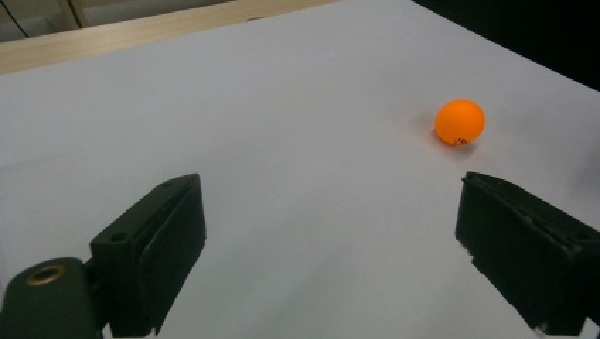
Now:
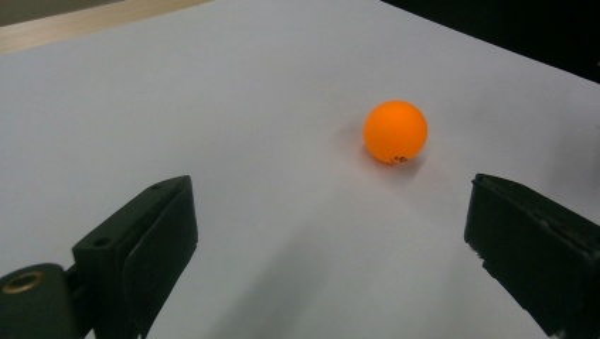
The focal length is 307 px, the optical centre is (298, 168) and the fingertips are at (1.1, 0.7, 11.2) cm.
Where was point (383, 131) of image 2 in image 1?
[450, 120]
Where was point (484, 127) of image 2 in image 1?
[528, 130]
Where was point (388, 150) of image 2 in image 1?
[453, 134]
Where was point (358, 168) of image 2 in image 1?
[426, 147]
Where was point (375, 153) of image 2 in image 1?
[442, 135]
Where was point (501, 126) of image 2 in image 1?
[542, 131]
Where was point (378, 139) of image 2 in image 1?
[446, 125]
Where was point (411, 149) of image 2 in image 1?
[470, 134]
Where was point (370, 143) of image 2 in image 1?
[439, 128]
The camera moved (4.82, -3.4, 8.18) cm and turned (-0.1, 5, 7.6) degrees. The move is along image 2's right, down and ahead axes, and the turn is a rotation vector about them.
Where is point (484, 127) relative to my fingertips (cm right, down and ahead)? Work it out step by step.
Match in image 1: (528, 130)
Lens distortion: small
With the camera's turn undone = (528, 130) rotated by (0.1, -5, -7.6) degrees = (482, 105)
Shift in y = 105 - 127 = -22 px
Pixels from centre = 105 - 168 = -63 px
Depth = (focal length * move down - pixels from centre * move ahead) / shift = (307 * (-3.4) - (-63) * 8.18) / (-22) = (-1043.8 - (-515.34)) / (-22) = -528.46 / (-22) = 24.0 cm
Right of the camera = (x - centre x) * depth / focal length = (484 - 298) * 24.0 / 307 = 14.5 cm
Down from the camera = (y - centre y) * depth / focal length = (127 - 168) * 24.0 / 307 = -3.2 cm
Offset = (right, down, depth) - fingertips = (14.5, -3.2, 24.0) - (1.1, 0.7, 11.2) = (13.4, -3.9, 12.8) cm
Would closing now pinch that exact spot? no
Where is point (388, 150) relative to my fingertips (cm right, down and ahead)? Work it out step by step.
Match in image 1: (453, 134)
Lens distortion: small
With the camera's turn undone = (453, 134) rotated by (0.1, -5, -7.6) degrees = (415, 117)
Shift in y = 117 - 150 = -33 px
Pixels from centre = 117 - 168 = -51 px
Depth = (focal length * move down - pixels from centre * move ahead) / shift = (307 * (-3.4) - (-51) * 8.18) / (-33) = (-1043.8 - (-417.18)) / (-33) = -626.62 / (-33) = 19.0 cm
Right of the camera = (x - centre x) * depth / focal length = (388 - 298) * 19.0 / 307 = 5.6 cm
Down from the camera = (y - centre y) * depth / focal length = (150 - 168) * 19.0 / 307 = -1.1 cm
Offset = (right, down, depth) - fingertips = (5.6, -1.1, 19.0) - (1.1, 0.7, 11.2) = (4.5, -1.8, 7.8) cm
Would closing now pinch that exact spot? no
